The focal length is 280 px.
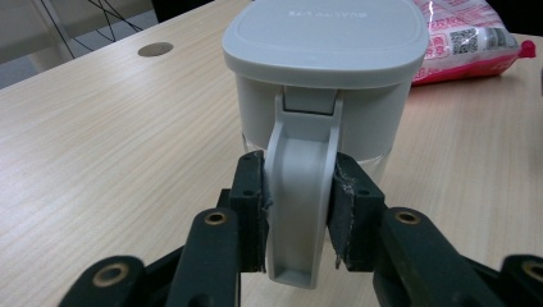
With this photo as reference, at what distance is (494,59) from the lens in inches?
10.08

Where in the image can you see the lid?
[325, 37]

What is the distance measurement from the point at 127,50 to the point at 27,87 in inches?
5.00

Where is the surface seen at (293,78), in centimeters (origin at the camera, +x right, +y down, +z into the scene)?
(0.6, -2.1, 7.6)

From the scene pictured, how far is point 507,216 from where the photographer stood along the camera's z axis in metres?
0.171

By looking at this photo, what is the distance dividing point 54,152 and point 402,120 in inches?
11.91

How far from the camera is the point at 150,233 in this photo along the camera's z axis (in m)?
0.175

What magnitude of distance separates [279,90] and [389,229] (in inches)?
1.94

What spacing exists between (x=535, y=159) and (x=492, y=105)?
0.232ft

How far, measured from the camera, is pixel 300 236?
0.094 m

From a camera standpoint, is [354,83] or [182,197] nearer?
[354,83]

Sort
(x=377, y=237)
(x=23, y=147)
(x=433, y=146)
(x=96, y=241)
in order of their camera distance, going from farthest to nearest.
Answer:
(x=23, y=147), (x=433, y=146), (x=96, y=241), (x=377, y=237)

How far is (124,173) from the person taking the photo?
214 mm

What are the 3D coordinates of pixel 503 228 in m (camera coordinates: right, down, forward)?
(0.139, 0.045, 0.165)

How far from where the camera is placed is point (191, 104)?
279 mm

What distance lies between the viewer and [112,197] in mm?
197

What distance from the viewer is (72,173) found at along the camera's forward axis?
0.712 feet

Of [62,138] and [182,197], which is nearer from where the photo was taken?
[182,197]
